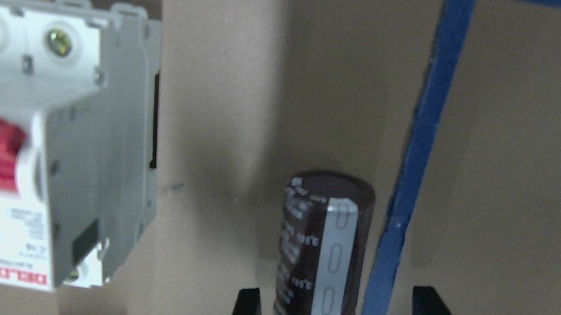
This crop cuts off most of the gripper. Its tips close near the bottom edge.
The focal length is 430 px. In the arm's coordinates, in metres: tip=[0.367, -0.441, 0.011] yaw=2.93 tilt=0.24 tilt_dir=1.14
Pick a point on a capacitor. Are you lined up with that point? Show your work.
Capacitor: at (329, 206)
Where the gripper would land: (335, 311)
Offset right in the picture ≈ -0.003 m
Offset up in the picture ≈ 0.049 m
Picture right, in the arm's axes = (cos(yaw), sin(yaw)) = (cos(2.93), sin(2.93)) = (-0.978, 0.210)
Picture up, in the arm's axes = (-sin(yaw), cos(yaw)) = (-0.210, -0.978)
Move = offset right × picture right + offset up × picture up = -0.003 × (-0.978, 0.210) + 0.049 × (-0.210, -0.978) = (-0.007, -0.049) m
Target = tip + move = (0.367, -0.441) + (-0.007, -0.049) = (0.360, -0.490) m
Length of the move = √((-0.007)² + (-0.049)²) = 0.049 m
Lined up (within 0.02 m)? 0.049 ≥ 0.02, so no
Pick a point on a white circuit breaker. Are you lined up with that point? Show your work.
White circuit breaker: at (79, 64)
Where the gripper would land: (335, 311)
Offset right in the picture ≈ -0.062 m
Offset up in the picture ≈ 0.095 m
Picture right, in the arm's axes = (cos(yaw), sin(yaw)) = (cos(2.93), sin(2.93)) = (-0.978, 0.210)
Picture up, in the arm's axes = (-sin(yaw), cos(yaw)) = (-0.210, -0.978)
Move = offset right × picture right + offset up × picture up = -0.062 × (-0.978, 0.210) + 0.095 × (-0.210, -0.978) = (0.041, -0.106) m
Target = tip + move = (0.367, -0.441) + (0.041, -0.106) = (0.408, -0.547) m
Length of the move = √(0.041² + (-0.106)²) = 0.114 m
Lined up (within 0.02 m)? 0.114 ≥ 0.02, so no
